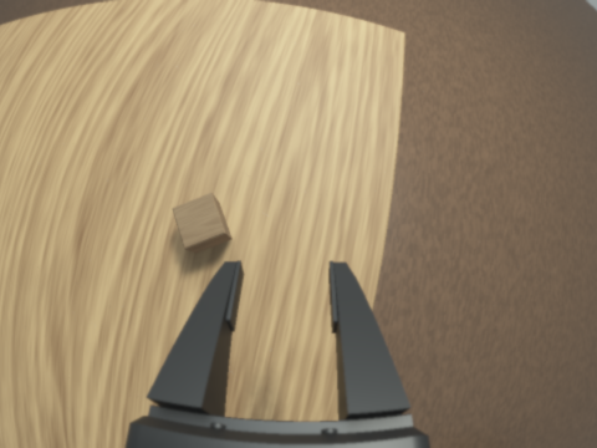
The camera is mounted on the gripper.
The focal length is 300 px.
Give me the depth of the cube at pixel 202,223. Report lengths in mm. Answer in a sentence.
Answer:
From the lens, the cube at pixel 202,223 is about 234 mm away.
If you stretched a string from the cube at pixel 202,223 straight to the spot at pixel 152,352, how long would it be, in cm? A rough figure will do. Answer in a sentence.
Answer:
The 3D distance between the cube at pixel 202,223 and the spot at pixel 152,352 comes to 14 cm.
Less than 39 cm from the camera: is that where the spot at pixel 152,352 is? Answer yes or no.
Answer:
Yes
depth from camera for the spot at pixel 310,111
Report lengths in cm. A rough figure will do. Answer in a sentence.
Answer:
From where the picture was taken, the spot at pixel 310,111 is about 30 cm away.
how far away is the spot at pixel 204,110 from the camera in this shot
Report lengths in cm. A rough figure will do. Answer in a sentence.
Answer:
The spot at pixel 204,110 lies at roughly 29 cm from the camera.
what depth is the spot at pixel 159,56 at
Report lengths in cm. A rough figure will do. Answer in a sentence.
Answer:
The camera sees the spot at pixel 159,56 at a depth of 30 cm.
